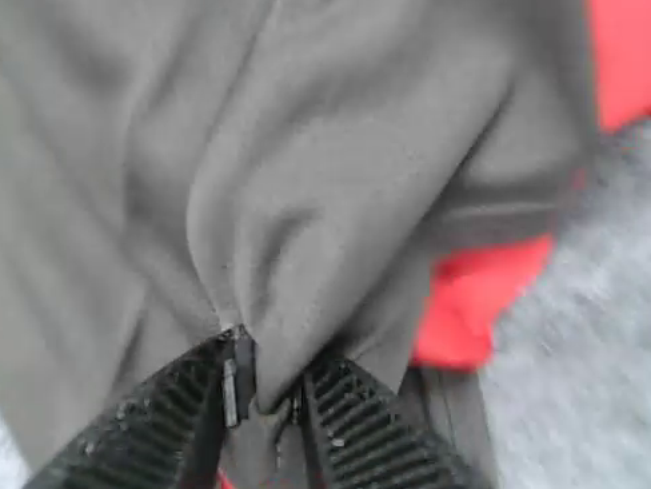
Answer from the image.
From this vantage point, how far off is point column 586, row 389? 19.5 cm.
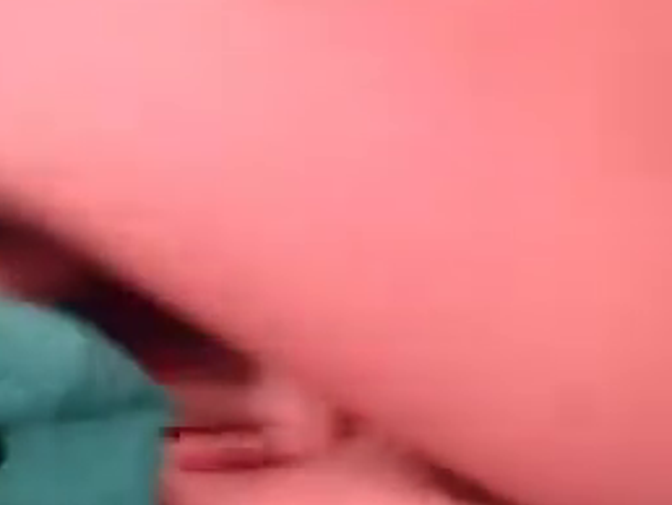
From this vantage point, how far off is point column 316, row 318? 9.5 cm.
